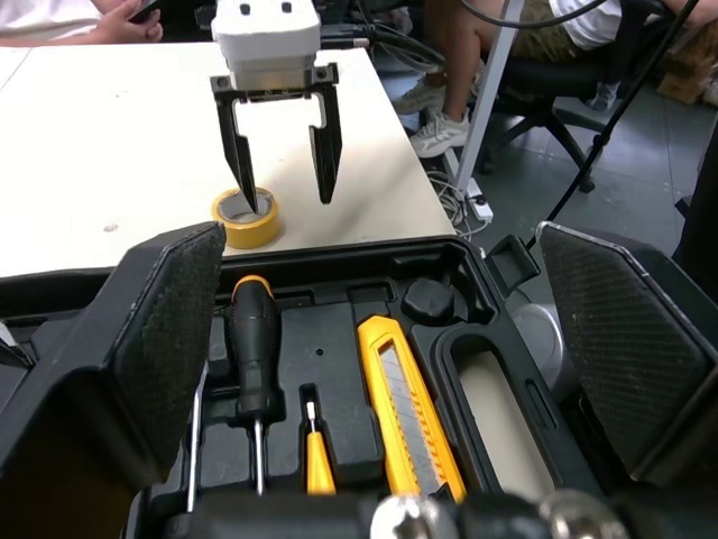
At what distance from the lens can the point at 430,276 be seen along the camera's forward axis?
29.7 cm

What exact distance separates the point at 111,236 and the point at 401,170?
252mm

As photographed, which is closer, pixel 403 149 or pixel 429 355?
pixel 429 355

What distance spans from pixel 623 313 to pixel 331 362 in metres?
0.180

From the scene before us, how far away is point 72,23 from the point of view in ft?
2.608

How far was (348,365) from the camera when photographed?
0.234 meters

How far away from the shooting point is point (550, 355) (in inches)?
9.90

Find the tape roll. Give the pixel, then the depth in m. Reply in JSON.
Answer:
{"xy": [246, 233], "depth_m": 0.316}

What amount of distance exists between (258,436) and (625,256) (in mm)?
178

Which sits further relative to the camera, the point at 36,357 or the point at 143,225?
the point at 143,225

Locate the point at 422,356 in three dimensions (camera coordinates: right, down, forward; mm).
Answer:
(34, 48, 242)

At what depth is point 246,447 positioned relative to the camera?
0.199 metres

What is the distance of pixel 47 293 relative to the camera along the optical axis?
240 millimetres

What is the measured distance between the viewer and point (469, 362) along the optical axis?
0.247 meters

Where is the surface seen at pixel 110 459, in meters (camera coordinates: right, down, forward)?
(-0.035, 0.027, 0.061)

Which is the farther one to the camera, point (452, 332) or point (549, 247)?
point (452, 332)

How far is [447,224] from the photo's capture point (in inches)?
13.94
